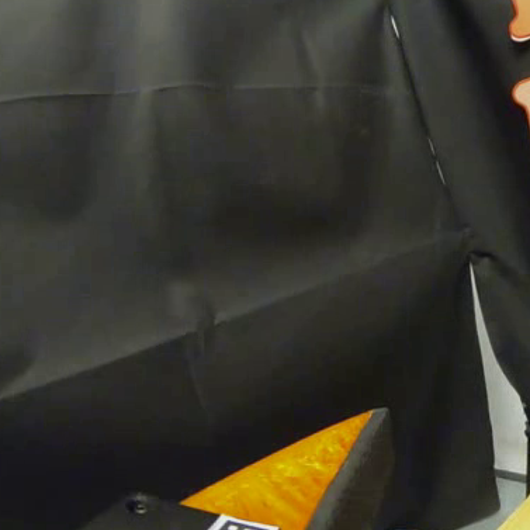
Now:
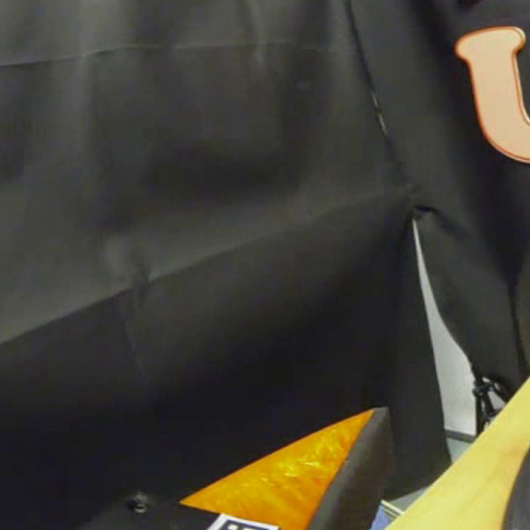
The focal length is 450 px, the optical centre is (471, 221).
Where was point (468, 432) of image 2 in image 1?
[518, 471]
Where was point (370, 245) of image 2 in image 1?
[429, 290]
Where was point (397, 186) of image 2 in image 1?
[455, 232]
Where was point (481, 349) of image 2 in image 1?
out of view
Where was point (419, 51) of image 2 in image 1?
[474, 96]
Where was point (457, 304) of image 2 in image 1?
[513, 347]
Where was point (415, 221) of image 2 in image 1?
[472, 266]
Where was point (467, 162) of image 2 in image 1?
[524, 208]
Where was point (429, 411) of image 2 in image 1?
[482, 451]
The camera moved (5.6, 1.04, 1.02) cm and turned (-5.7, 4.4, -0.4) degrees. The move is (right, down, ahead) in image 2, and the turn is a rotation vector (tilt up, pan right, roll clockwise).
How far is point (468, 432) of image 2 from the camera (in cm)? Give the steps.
In image 1: (518, 471)
Lens distortion: too large to triangulate
Estimated depth: about 135.2 cm
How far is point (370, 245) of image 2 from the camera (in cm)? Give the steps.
In image 1: (429, 290)
Lens distortion: too large to triangulate
Estimated depth: about 99.7 cm
